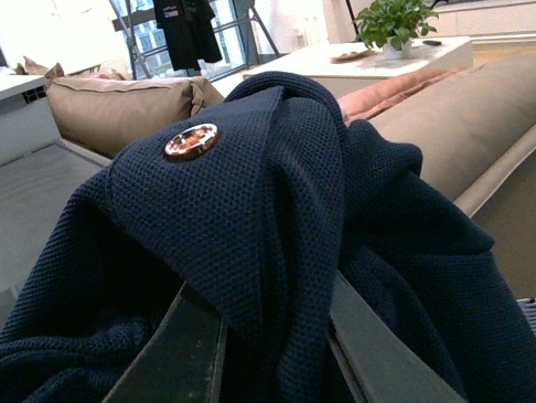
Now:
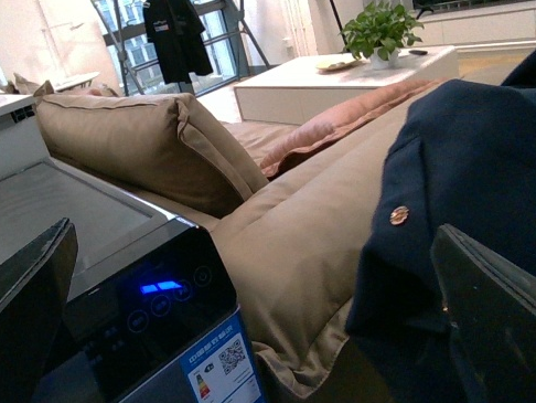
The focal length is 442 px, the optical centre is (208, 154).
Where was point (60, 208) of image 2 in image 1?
[73, 188]
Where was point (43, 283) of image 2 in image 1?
on the gripper
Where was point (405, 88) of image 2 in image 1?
[421, 77]
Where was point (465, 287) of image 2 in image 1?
on the gripper
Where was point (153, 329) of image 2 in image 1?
hidden
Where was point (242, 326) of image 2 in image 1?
hidden
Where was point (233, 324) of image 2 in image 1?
hidden
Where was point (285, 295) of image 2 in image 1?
hidden
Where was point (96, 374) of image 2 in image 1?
hidden
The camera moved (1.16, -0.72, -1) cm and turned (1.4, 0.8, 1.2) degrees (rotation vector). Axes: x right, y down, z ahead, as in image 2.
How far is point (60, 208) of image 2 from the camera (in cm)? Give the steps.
Match in image 1: (73, 188)
Lens distortion: small
Corrected for the turn = (73, 188) rotated by (-1.4, -0.8, -1.2) degrees = (67, 202)
Shift in x = 67 - 60 = 7 px, too small to triangulate
Estimated depth ≈ 52.7 cm
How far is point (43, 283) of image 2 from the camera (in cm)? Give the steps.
Match in image 1: it moves with the camera, so can't triangulate
Estimated depth ≈ 8.3 cm
